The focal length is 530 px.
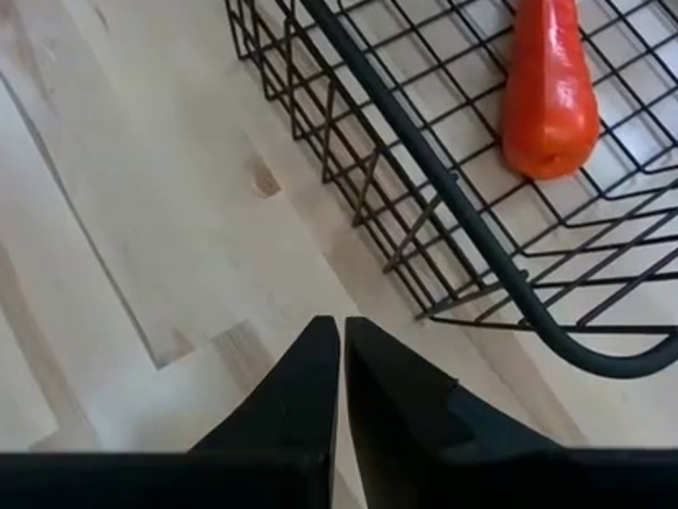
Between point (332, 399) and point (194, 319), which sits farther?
point (194, 319)

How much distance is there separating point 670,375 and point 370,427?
23.3 centimetres

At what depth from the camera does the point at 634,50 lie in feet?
1.02

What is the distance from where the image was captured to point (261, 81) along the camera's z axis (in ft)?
0.87

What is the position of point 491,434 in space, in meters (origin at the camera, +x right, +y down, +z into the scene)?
(0.018, 0.021, 0.063)

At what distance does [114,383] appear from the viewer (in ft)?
0.71

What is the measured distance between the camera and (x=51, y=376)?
21.2cm

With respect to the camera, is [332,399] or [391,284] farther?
[391,284]

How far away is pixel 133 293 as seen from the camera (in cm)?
22.7

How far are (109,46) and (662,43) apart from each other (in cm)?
30.1

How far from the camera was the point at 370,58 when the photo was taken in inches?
11.01

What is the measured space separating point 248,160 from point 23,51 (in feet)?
0.40

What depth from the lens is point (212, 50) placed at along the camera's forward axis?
0.873 ft

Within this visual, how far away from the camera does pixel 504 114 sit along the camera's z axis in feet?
0.87

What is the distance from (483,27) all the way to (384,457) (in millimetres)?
278

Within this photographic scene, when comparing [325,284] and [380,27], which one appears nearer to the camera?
[325,284]

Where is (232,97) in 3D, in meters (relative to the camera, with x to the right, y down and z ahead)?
(-0.053, -0.077, 0.261)

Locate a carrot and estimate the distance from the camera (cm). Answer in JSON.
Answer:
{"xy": [550, 76], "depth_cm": 24.9}
